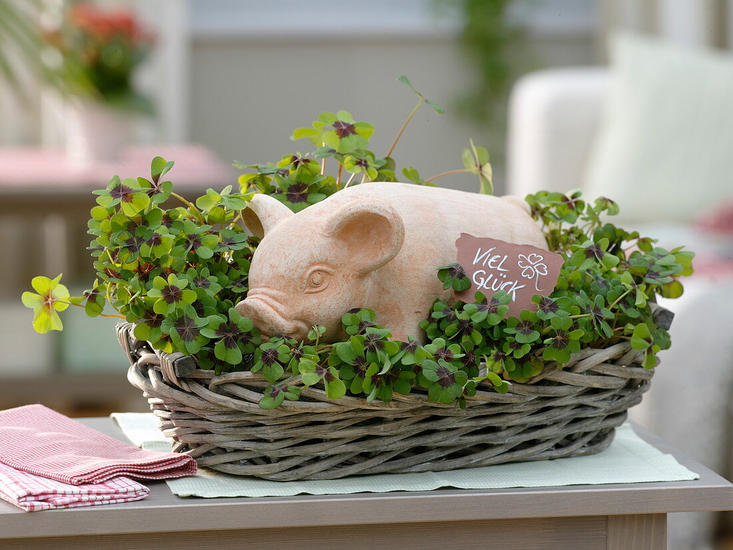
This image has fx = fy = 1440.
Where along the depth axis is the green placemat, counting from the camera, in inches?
Depth: 43.1 inches.
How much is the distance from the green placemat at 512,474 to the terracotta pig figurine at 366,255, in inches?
Somewhere around 7.9 inches.
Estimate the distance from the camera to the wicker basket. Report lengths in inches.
Close to 41.6 inches.
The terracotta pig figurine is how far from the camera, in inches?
About 42.3 inches.
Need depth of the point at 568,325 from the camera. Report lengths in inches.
Its depth is about 41.9 inches.
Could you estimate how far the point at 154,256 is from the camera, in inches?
About 41.8 inches from the camera.
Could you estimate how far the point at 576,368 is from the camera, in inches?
Around 42.9 inches.
